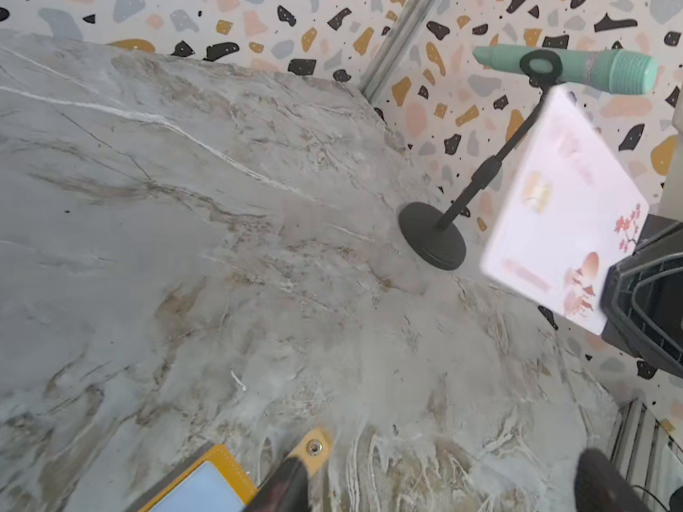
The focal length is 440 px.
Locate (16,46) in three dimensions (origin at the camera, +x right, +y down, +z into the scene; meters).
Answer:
(-0.292, -0.186, 0.485)

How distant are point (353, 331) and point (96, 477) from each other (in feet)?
0.74

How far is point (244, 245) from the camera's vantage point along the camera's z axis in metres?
0.47

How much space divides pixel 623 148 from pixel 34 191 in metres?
0.71

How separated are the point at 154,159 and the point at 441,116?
0.52 metres

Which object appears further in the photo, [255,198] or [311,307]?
[255,198]

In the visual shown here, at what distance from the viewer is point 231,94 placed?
61.5 cm

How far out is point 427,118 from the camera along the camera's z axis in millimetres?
837

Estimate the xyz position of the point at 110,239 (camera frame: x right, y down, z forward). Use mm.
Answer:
(-175, -14, 405)

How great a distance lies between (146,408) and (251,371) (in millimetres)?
76

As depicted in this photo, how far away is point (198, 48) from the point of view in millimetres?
643

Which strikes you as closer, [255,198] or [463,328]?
[255,198]

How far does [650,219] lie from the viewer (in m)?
0.19

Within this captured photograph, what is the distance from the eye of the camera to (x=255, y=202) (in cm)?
51.3

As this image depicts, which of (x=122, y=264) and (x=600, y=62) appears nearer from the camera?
(x=122, y=264)

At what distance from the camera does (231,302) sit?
41.9cm

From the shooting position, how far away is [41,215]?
390 mm
